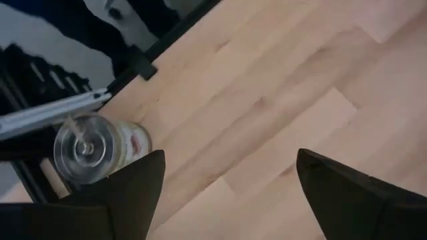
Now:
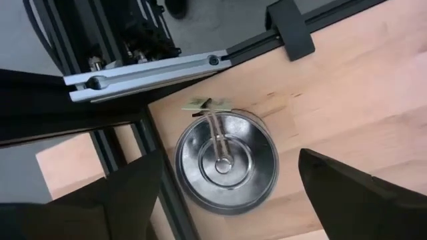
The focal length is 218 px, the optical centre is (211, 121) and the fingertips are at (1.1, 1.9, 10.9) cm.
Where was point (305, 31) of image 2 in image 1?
[147, 61]
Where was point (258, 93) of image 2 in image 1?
[133, 107]
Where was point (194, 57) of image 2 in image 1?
[81, 97]
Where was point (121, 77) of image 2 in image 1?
[20, 119]
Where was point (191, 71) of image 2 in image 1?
[79, 105]
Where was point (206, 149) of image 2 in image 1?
[74, 144]
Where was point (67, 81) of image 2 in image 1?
out of view
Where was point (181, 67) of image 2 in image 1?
[71, 105]
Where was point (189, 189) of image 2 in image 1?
[70, 176]
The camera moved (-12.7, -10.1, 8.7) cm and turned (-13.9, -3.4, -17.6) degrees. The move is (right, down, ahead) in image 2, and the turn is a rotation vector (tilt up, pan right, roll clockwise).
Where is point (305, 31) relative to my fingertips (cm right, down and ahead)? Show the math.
Same point in image 1: (147, 61)
Lens distortion: small
Corrected for the turn = (147, 61) rotated by (13.9, 3.4, 17.6) degrees = (186, -16)
Parallax in x = 186 - 305 = -119 px
Pixels from centre = 186 - 211 = -25 px
Depth = (focal length * move right - pixels from centre * move ahead) / parallax = (218 * (-12.7) - (-25) * 8.7) / (-119) = (-2768.6 - (-217.5)) / (-119) = -2551.1 / (-119) = 21.4 cm
Right of the camera ~ 9.3 cm
Down from the camera ~ -9.0 cm
From the fingertips = (right, down, depth) - fingertips = (9.3, -9.0, 21.4) - (1.1, 1.9, 10.9) = (8.2, -10.9, 10.5) cm
Would closing now pinch that exact spot? no
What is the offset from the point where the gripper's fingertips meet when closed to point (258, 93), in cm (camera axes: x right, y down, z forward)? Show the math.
Same point in image 1: (133, 107)
Lens distortion: small
Corrected for the turn = (133, 107) rotated by (13.9, 3.4, 17.6) degrees = (159, 31)
Parallax in x = 159 - 258 = -99 px
Pixels from centre = 159 - 211 = -52 px
Depth = (focal length * move right - pixels from centre * move ahead) / parallax = (218 * (-12.7) - (-52) * 8.7) / (-99) = (-2768.6 - (-452.4)) / (-99) = -2316.2 / (-99) = 23.4 cm
Right of the camera = (x - centre x) * depth / focal length = (258 - 211) * 23.4 / 218 = 5.0 cm
Down from the camera = (y - centre y) * depth / focal length = (93 - 121) * 23.4 / 218 = -3.0 cm
From the fingertips = (right, down, depth) - fingertips = (5.0, -3.0, 23.4) - (1.1, 1.9, 10.9) = (3.9, -4.9, 12.5) cm
Would closing now pinch that exact spot? no
